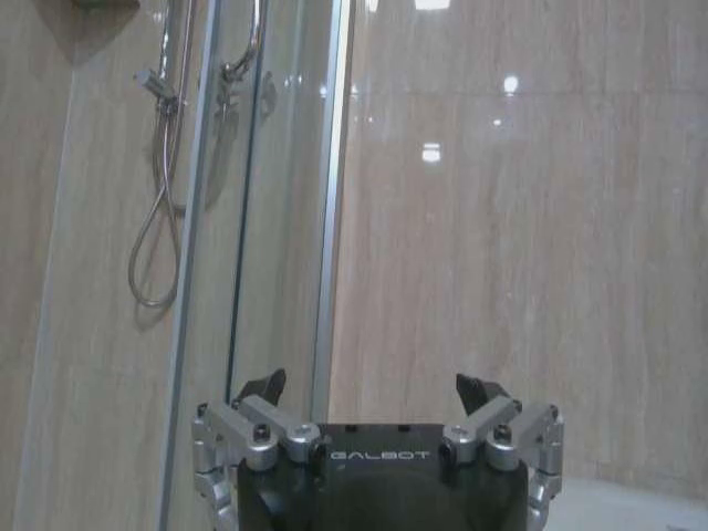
> what is distance of the spot at (250, 108) to the camera
Give it in cm. Number only.
47.5
> Camera-to-spot at (30, 314) range (cm)? Number only.
89.9
> What's the camera depth reading for the spot at (686, 314) (cm)? Number only.
65.8
> What distance is the spot at (372, 138) from the camera at (cm)? Number only.
81.3
